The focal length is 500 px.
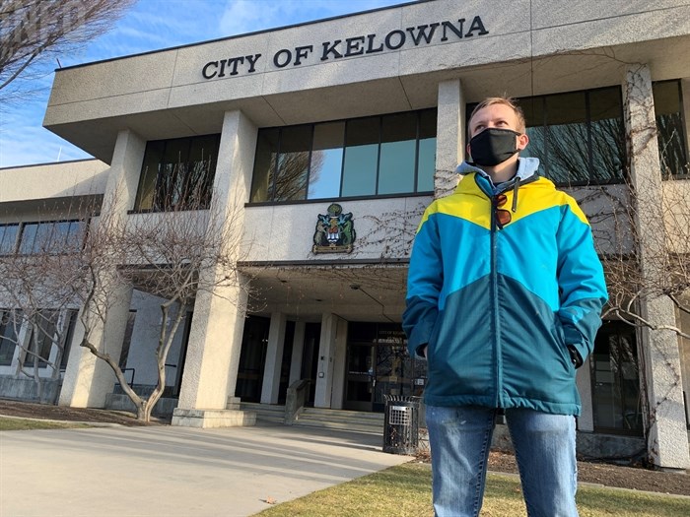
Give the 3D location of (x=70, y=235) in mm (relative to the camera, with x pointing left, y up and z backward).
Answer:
(9028, 746, -16312)

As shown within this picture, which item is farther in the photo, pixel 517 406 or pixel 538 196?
pixel 538 196

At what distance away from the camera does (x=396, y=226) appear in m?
11.2

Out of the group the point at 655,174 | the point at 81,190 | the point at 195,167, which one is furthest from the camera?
the point at 81,190

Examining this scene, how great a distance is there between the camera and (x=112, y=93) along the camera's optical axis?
13.8 meters

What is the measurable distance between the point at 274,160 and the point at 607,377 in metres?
10.5

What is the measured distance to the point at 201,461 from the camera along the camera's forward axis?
5.95 m

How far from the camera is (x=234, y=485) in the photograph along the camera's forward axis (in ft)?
15.0

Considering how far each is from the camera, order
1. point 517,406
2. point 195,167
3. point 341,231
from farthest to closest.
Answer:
point 195,167 → point 341,231 → point 517,406

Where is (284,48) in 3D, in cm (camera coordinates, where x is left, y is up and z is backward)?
(150, 520, -1228)

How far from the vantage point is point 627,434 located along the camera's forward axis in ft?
40.0

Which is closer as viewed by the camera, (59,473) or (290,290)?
(59,473)

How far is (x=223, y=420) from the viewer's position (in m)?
11.7

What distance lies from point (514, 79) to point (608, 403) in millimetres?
8398

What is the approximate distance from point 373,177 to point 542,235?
1047 cm

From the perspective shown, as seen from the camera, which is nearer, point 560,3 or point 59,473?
point 59,473

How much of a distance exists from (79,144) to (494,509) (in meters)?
15.5

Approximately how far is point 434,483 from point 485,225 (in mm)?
995

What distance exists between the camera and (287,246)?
12117mm

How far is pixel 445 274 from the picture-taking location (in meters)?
1.97

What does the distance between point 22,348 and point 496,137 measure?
53.6ft

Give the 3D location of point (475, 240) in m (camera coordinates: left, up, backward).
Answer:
(-0.51, 0.07, -1.95)

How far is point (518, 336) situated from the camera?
5.70 ft
